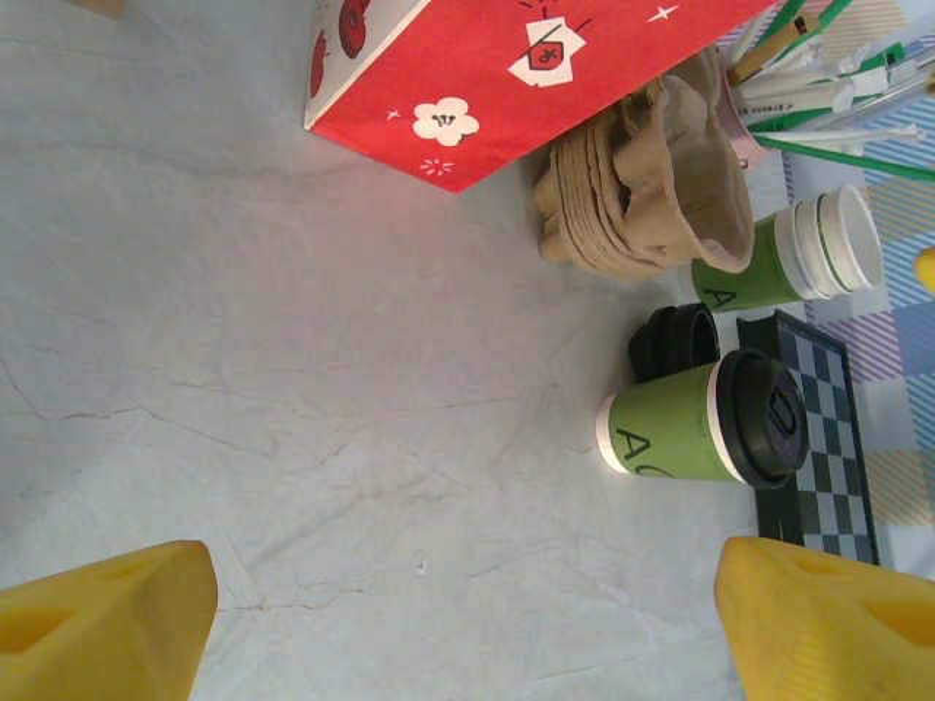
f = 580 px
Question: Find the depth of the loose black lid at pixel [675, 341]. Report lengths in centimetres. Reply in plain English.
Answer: It's roughly 43.7 centimeters from the lens.

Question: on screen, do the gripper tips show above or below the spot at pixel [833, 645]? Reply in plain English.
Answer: The gripper tips appear above the spot at pixel [833, 645] in the frame.

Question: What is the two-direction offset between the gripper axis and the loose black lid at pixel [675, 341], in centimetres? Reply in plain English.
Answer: You'd move 16.5 centimeters right and 11.1 centimeters down.

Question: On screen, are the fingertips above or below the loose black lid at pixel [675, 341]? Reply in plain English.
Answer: In the 2D image, the fingertips are below the loose black lid at pixel [675, 341].

